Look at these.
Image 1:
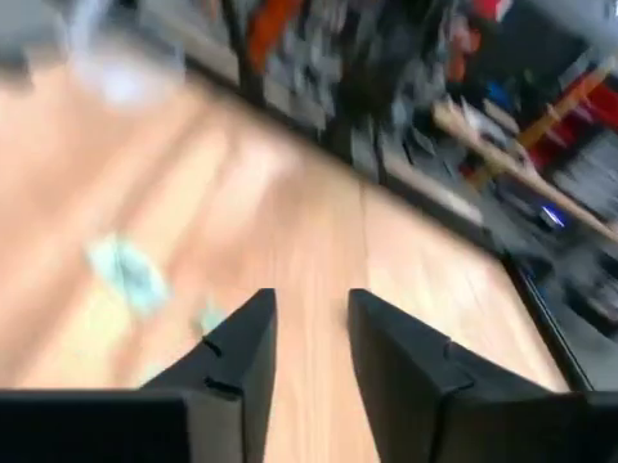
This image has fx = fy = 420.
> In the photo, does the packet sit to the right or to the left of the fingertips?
Left
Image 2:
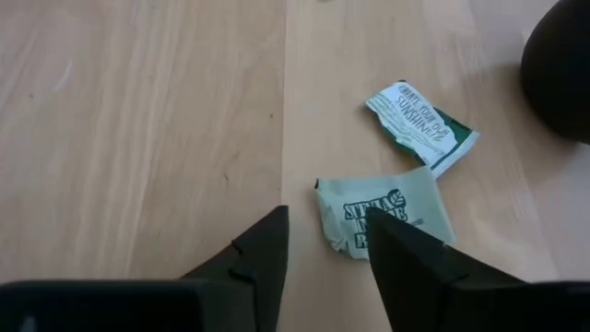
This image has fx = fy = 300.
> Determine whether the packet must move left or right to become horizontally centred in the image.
Left
